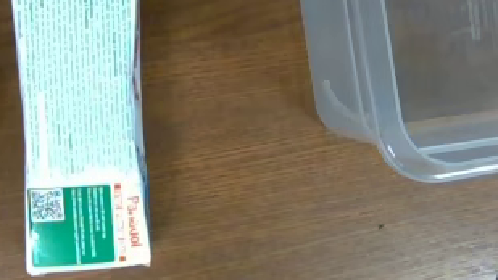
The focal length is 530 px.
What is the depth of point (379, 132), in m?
0.156
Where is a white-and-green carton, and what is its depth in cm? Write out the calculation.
Pixel: (76, 18)
Endpoints: (25, 129), (141, 123)
Size in the image = √((141 - 25)² + (129 - 123)²) = 116 px
Physical size ≈ 4.6 cm
Distance = focal length · physical size / size in the image = 530 · 4.6 / 116 = 21.0 cm
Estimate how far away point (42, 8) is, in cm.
21.2
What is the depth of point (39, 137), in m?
0.211
